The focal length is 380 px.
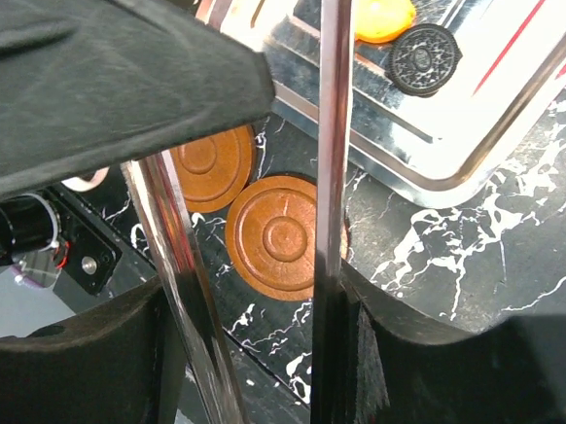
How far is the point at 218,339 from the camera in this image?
0.098m

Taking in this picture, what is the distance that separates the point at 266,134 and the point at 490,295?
0.216 m

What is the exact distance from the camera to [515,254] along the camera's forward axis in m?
0.277

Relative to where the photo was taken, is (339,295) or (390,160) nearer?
(339,295)

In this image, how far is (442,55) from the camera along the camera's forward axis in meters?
0.256

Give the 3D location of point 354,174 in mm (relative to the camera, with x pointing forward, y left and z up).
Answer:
(304, -57, 30)

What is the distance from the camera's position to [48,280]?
17.74 inches

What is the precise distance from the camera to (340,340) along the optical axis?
9.7 centimetres

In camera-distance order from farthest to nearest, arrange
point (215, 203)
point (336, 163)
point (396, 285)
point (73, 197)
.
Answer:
point (73, 197) → point (215, 203) → point (396, 285) → point (336, 163)

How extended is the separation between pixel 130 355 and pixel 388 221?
0.258m

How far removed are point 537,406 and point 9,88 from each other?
8.6 cm

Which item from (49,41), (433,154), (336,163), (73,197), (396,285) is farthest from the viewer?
(73,197)

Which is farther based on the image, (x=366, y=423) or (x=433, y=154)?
(x=433, y=154)

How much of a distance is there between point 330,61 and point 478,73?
22.4 cm

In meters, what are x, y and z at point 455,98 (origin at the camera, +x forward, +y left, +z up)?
(0.270, -0.122, 0.080)

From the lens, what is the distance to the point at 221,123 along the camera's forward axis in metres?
0.073

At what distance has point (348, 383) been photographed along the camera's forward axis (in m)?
0.088

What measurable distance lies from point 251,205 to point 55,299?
29.8cm

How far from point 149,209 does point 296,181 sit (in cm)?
22.7

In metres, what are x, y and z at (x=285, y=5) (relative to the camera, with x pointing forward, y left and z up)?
(0.296, -0.002, 0.159)

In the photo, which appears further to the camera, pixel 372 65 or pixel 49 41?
pixel 372 65

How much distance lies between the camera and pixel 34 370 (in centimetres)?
4.5

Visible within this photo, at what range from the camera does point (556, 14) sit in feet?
0.796
